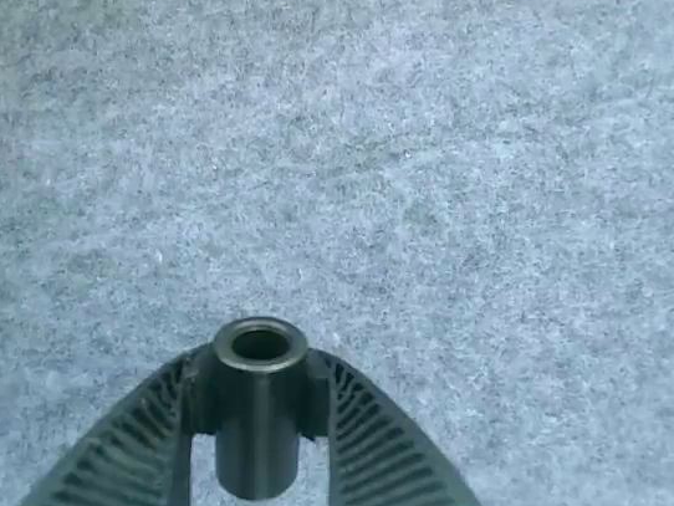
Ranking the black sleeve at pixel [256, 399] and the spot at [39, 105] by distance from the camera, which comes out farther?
spot at [39, 105]
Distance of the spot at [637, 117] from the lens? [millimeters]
190
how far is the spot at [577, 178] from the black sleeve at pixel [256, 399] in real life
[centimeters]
13.2
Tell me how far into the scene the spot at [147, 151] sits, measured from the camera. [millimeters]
194
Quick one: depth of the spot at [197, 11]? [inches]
8.1
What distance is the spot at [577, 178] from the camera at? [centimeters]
18.6
